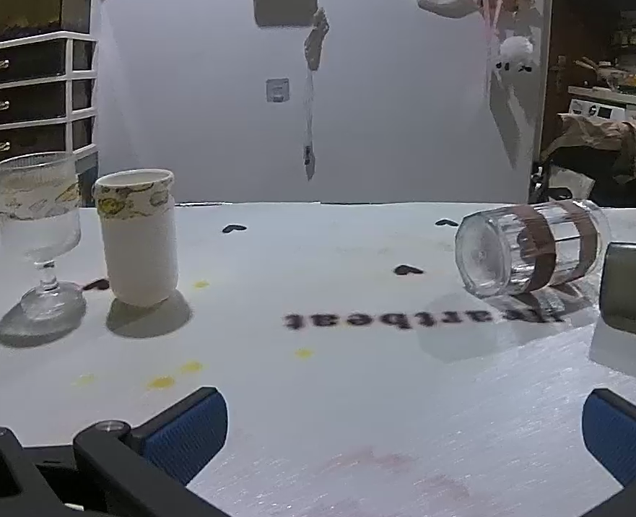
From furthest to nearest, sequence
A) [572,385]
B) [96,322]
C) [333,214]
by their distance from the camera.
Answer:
[333,214]
[96,322]
[572,385]

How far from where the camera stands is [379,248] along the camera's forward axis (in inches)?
21.64

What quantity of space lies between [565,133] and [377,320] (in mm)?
1071

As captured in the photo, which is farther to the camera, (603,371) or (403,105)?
(403,105)

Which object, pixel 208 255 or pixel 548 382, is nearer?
pixel 548 382

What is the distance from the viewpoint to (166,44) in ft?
3.896

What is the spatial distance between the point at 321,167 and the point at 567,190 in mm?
624

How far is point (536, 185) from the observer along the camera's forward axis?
51.44 inches

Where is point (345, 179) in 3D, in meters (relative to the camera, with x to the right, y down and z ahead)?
(0.065, -0.192, 1.303)

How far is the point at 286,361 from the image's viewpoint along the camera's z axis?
343mm

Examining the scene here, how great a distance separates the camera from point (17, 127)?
101.8 centimetres

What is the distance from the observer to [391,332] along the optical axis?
379mm

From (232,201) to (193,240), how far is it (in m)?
0.760

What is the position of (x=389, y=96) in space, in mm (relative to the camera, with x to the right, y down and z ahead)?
(162, -385, 1233)

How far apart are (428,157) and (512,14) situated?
416 mm

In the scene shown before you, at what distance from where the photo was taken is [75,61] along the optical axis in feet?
3.491

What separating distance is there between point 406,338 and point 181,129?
3.424 feet

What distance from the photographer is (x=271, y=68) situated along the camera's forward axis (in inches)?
47.70

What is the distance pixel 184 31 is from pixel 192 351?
104.3 centimetres

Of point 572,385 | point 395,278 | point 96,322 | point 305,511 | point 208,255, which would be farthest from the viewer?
point 208,255

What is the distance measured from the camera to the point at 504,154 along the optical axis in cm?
127.7

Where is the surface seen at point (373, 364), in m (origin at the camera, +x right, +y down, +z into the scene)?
(0.035, 0.068, 0.339)

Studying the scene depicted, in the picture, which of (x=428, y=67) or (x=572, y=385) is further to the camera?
(x=428, y=67)
